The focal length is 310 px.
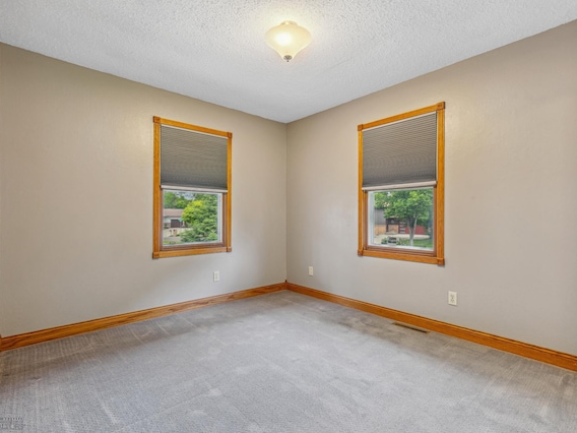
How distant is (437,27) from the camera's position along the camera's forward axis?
2.37 meters

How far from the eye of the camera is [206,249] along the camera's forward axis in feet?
12.7

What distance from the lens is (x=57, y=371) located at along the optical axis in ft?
7.38

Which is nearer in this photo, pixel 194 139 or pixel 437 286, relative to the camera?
pixel 437 286

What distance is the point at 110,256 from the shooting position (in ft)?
10.3

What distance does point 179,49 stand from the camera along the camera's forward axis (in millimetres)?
2665

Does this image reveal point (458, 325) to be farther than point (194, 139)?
No

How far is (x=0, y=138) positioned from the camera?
2563mm

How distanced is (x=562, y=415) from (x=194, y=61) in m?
3.72

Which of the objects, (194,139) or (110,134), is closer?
(110,134)

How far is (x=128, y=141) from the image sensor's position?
3270 millimetres

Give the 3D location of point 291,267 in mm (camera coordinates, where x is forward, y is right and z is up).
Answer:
(4687, 40, -780)

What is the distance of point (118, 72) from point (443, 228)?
3.59 meters

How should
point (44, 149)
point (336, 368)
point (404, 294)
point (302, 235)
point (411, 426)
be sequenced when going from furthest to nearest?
point (302, 235), point (404, 294), point (44, 149), point (336, 368), point (411, 426)

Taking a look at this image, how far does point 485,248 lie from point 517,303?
50 centimetres

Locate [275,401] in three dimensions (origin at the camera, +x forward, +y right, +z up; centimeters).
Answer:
(191, -8, -115)

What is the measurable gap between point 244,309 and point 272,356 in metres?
1.28

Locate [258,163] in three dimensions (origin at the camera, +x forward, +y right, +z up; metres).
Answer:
(4.44, -0.43, 0.77)

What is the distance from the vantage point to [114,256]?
10.4ft

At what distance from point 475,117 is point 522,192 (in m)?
0.78

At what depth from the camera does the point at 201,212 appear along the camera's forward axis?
13.0ft

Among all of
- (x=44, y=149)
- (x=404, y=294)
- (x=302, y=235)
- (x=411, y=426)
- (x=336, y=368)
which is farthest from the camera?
(x=302, y=235)

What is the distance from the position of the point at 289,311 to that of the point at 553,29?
3.53 m
